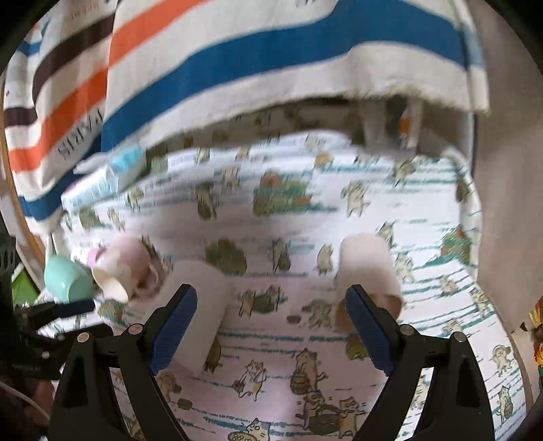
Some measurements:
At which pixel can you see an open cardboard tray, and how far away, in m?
I can't tell, because I don't see any open cardboard tray.
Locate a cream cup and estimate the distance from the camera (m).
(370,268), 0.192 m
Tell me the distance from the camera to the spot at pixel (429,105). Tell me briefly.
Roughly 0.240 m from the viewpoint.
